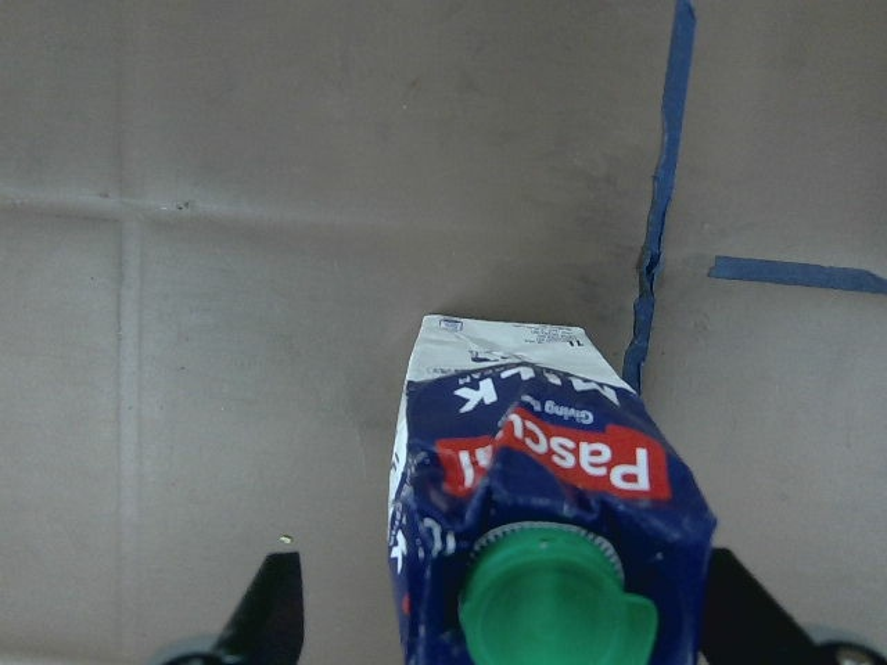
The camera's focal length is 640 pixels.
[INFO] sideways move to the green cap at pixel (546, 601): right 6 mm
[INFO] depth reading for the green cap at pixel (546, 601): 115 mm
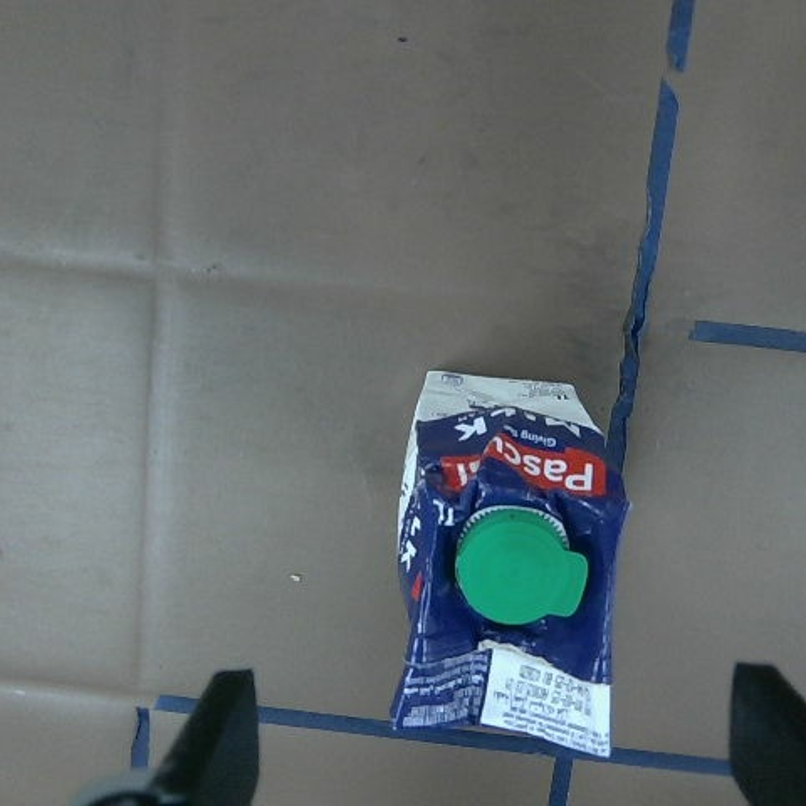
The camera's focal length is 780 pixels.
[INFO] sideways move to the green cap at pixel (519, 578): right 11 mm
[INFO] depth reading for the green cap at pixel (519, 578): 211 mm
